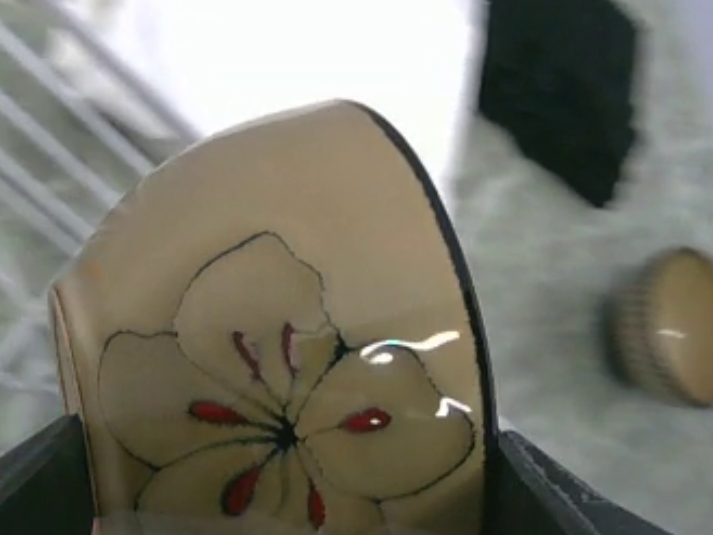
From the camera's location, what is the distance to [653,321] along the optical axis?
0.544 m

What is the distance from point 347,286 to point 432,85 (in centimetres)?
39.8

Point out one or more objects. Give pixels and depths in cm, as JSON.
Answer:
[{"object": "flowered bowl", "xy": [280, 447], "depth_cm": 12.8}, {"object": "black cloth", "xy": [562, 35], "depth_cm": 59.6}, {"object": "sixth bowl", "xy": [677, 323], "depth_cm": 55.2}]

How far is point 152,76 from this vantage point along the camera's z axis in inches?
15.25

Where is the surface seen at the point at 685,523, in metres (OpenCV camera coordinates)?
(0.242, 0.188, 0.615)

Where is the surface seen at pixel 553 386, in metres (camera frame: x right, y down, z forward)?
(0.131, 0.080, 0.562)

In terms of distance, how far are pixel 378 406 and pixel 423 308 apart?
0.016 meters

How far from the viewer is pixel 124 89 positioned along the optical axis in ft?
1.222

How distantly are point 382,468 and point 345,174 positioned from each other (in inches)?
1.88

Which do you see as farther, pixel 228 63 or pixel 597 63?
pixel 597 63

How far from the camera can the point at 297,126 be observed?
0.150 metres

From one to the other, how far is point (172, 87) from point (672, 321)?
345 mm

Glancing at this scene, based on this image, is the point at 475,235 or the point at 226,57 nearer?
the point at 226,57

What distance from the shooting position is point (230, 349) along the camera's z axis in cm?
13.0

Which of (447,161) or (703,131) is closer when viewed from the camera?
(447,161)

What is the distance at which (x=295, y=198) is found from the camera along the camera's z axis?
0.453ft

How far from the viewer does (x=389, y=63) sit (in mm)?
494

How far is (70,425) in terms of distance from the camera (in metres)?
0.134
